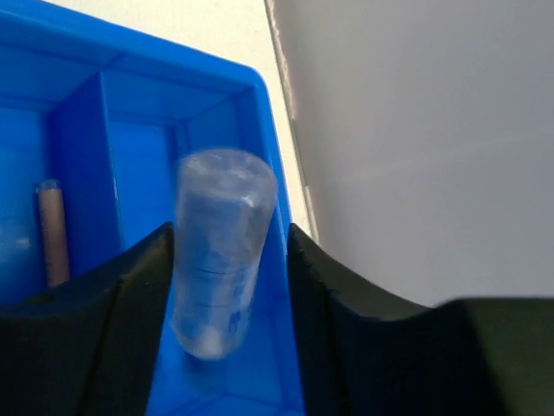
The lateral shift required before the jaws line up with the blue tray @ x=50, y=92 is 3.5 in to the left.
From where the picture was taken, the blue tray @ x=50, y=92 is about 7.2 in away.
